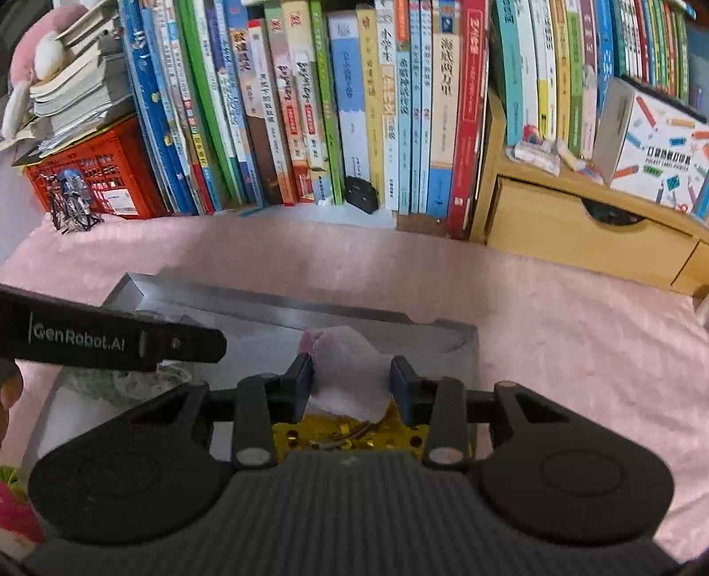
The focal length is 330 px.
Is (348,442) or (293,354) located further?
(293,354)

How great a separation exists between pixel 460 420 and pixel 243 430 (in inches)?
1.96

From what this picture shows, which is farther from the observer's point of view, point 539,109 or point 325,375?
point 539,109

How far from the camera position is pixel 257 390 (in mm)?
85

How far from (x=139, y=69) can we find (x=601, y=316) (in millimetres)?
508

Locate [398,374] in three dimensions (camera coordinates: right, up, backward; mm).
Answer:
(17, -34, -118)

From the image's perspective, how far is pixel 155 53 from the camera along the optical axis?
0.732 feet

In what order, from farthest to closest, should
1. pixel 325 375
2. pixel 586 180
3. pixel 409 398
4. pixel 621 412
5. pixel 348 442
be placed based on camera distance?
pixel 586 180 → pixel 621 412 → pixel 348 442 → pixel 325 375 → pixel 409 398

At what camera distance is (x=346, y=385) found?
0.127 metres

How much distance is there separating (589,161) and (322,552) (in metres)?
0.356

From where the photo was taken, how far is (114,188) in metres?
0.341

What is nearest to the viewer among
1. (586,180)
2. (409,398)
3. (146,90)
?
(409,398)

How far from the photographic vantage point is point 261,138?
1.030ft

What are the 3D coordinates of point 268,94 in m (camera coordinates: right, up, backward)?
(-0.079, 0.180, -0.272)

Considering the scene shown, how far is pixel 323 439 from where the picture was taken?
0.153m

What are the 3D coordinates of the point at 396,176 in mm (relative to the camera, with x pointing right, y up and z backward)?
(46, 108, -321)

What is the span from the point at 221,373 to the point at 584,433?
22.1 cm

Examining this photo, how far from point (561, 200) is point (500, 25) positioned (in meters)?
0.155

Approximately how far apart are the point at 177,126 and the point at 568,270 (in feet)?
1.385

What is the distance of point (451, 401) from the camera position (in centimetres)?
8.0

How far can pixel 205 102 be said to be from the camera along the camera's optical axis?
28.1cm

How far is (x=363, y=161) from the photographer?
33.2 centimetres

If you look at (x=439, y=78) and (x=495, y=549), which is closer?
(x=495, y=549)
